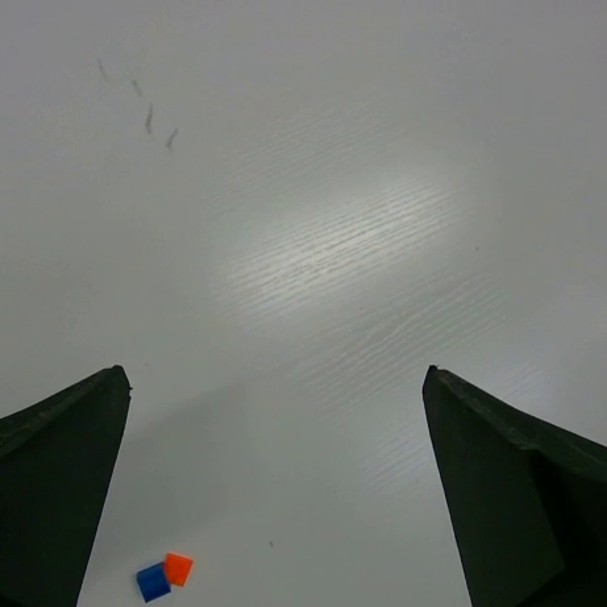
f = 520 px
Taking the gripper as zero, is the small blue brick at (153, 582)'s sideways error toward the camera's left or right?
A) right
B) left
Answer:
B
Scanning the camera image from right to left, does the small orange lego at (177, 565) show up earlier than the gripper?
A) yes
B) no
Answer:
B
